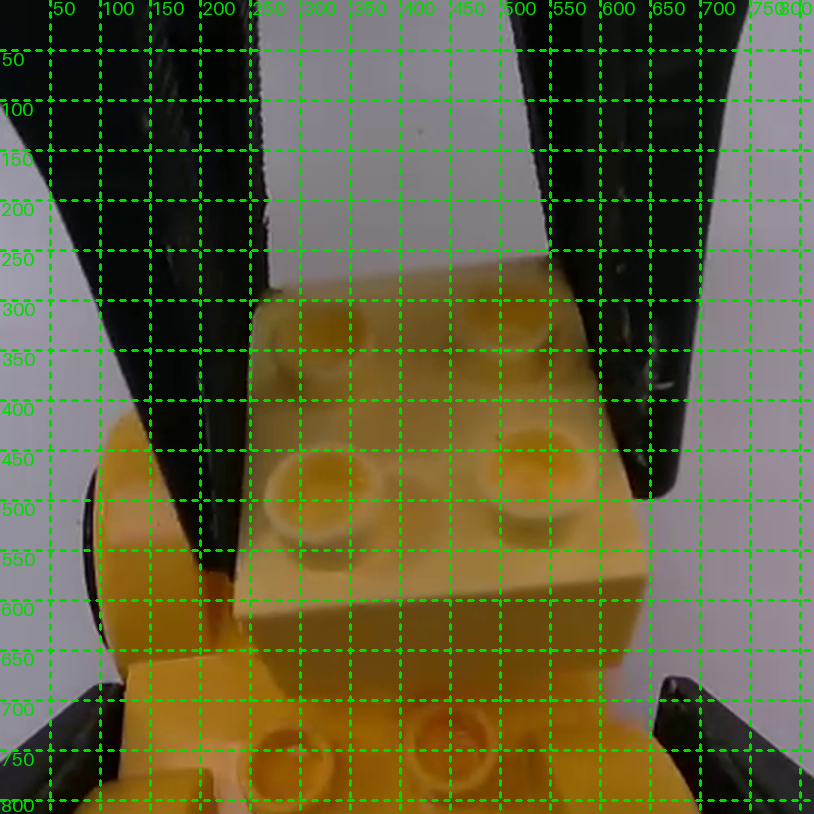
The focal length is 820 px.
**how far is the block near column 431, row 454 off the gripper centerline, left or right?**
Around 0.3 cm to the right.

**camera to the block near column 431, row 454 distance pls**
Close to 7.1 cm.

